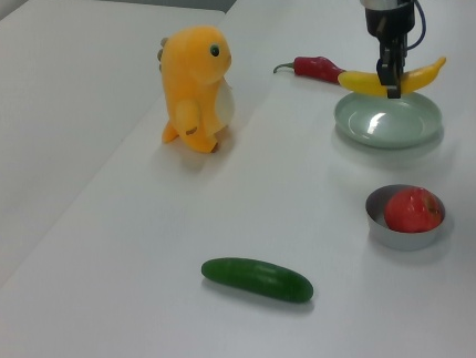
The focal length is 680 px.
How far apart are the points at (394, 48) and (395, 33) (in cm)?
2.6
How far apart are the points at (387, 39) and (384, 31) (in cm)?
1.5
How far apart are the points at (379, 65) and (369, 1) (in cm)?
10.4
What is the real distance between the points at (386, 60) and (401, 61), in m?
0.042
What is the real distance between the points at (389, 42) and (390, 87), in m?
0.094
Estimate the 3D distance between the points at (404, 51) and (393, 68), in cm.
7.6
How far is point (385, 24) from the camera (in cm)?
104.9
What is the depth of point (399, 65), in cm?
110.6
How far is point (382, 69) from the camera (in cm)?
107.5
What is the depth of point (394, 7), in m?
1.020
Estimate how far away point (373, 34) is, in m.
1.077
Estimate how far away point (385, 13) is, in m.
1.062
